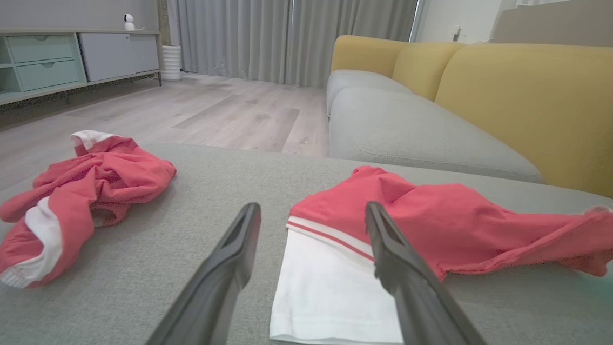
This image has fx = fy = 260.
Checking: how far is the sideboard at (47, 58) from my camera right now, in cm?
Roughly 156.5cm.
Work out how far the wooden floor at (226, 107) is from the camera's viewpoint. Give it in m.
About 2.236m from the camera.
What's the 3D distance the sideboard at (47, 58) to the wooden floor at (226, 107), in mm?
My estimate is 1118mm.
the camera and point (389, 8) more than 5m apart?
no
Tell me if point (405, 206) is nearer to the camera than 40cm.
yes
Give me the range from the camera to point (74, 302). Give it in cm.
It's about 20.1cm away.
